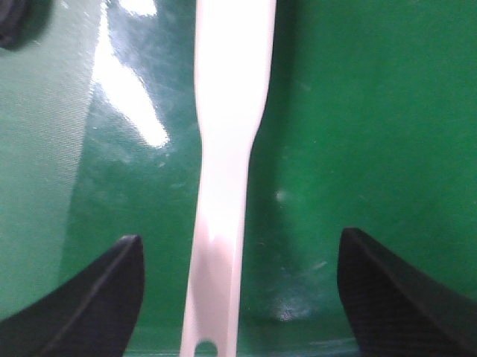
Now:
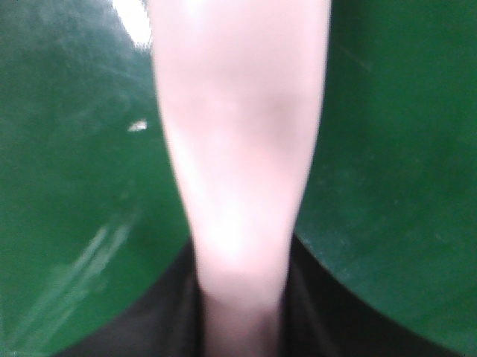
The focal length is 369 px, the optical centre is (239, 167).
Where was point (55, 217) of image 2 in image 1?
[110, 181]
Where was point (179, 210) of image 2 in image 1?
[193, 178]
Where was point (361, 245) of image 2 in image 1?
[314, 205]
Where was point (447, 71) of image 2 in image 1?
[355, 91]
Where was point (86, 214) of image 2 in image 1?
[131, 179]
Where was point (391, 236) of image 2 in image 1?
[333, 199]
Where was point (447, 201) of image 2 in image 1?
[367, 175]
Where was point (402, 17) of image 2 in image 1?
[326, 61]
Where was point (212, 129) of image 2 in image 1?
[219, 87]
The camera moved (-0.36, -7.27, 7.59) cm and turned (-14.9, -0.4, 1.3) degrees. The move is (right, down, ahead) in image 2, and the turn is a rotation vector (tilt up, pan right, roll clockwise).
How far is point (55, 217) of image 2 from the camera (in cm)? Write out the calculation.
In image 1: (110, 181)
Lens distortion: small
With the camera's turn undone = (110, 181) rotated by (14.9, 0.4, -1.3) degrees = (109, 87)
Shift in y = 87 - 217 = -130 px
Pixels from centre = 87 - 167 = -80 px
Depth = (focal length * move down - pixels from centre * move ahead) / shift = (369 * (-7.27) - (-80) * 7.59) / (-130) = (-2682.63 - (-607.2)) / (-130) = -2075.43 / (-130) = 16.0 cm
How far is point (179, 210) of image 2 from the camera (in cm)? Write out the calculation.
In image 1: (193, 178)
Lens distortion: small
With the camera's turn undone = (193, 178) rotated by (14.9, 0.4, -1.3) degrees = (194, 82)
Shift in y = 82 - 210 = -128 px
Pixels from centre = 82 - 167 = -85 px
Depth = (focal length * move down - pixels from centre * move ahead) / shift = (369 * (-7.27) - (-85) * 7.59) / (-128) = (-2682.63 - (-645.15)) / (-128) = -2037.48 / (-128) = 15.9 cm
